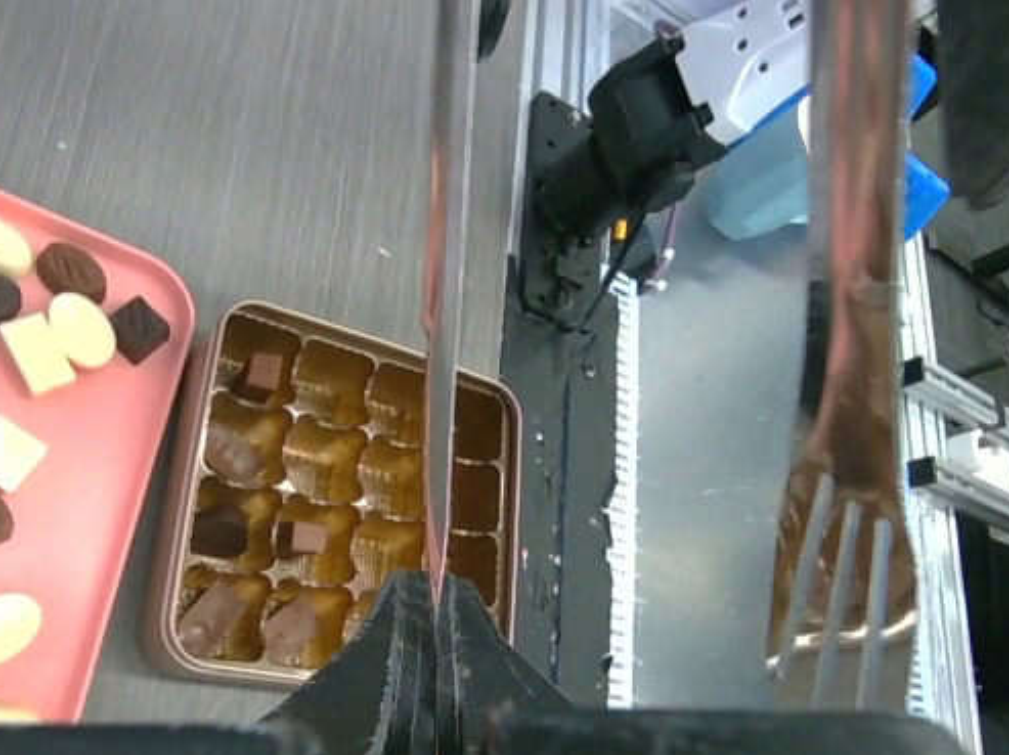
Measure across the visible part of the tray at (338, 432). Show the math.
Physical span ≈ 18.9 cm
Edges: (266, 685), (331, 326)
Span in pixels = √((331 - 266)² + (685 - 326)²) = 365 px
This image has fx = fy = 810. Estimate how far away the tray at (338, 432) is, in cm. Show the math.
Depth = focal length × physical span / span in pixels = 810 × 18.9 / 365 = 41.9 cm
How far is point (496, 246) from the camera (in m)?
0.581
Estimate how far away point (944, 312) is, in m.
2.939
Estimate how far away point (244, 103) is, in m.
0.494
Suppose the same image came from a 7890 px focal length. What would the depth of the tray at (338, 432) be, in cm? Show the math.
Depth = focal length × physical span / span in pixels = 7890 × 18.9 / 365 = 408.6 cm
